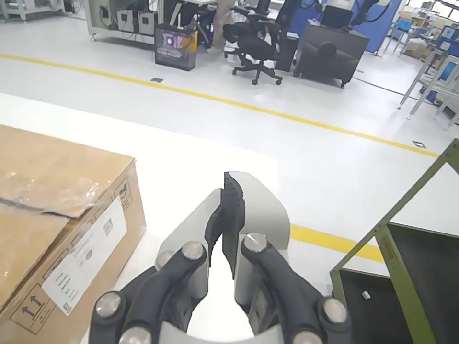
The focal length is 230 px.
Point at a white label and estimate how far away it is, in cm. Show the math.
Location: (74, 274)
Edges: (53, 301), (123, 215)
Size in the image = √((123 − 53)² + (301 − 215)²) = 111 px
True size ≈ 12.6 cm
Distance from the camera = focal length × true size / size in the image = 230 × 12.6 / 111 = 26.1 cm
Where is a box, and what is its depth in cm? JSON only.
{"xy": [38, 224], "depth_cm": 22.3}
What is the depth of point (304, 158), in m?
1.84
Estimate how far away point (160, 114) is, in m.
2.00
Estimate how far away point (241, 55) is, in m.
2.92
